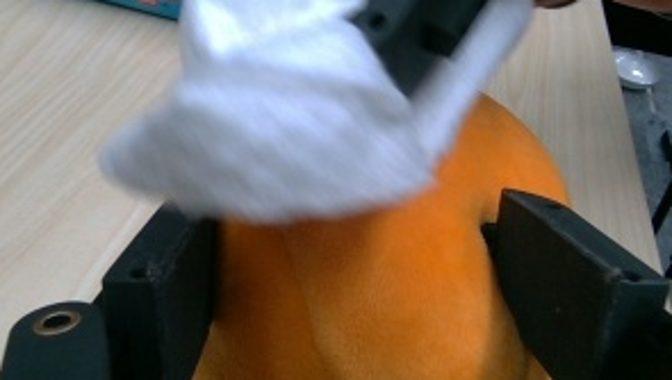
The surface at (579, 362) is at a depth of 2.8 inches.
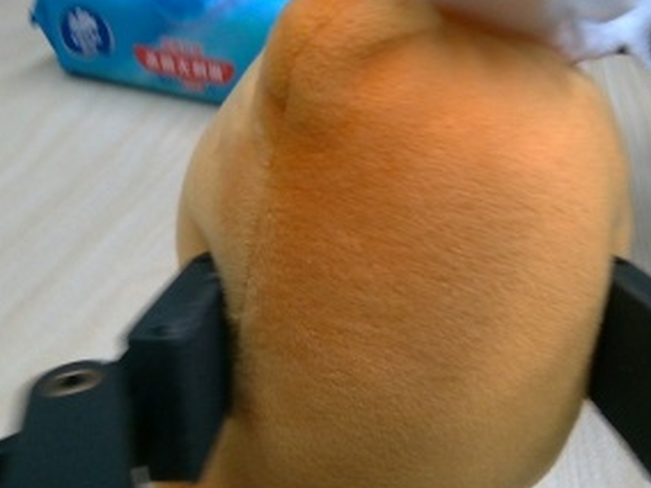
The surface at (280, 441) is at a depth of 2.9 inches.
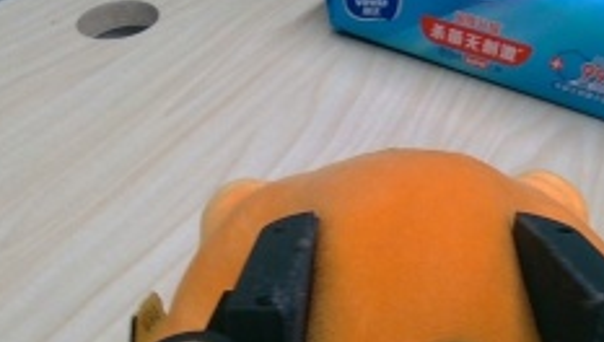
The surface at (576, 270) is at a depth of 2.9 inches.
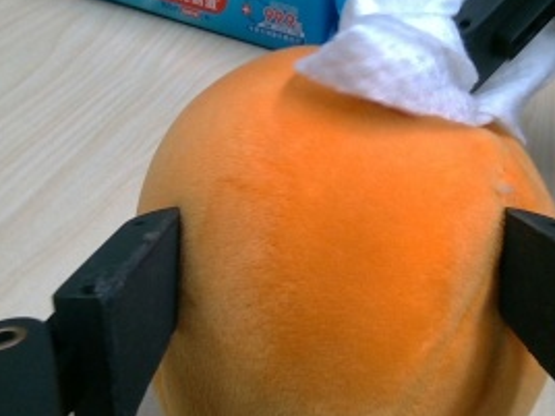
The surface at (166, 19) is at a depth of 12.5 inches.
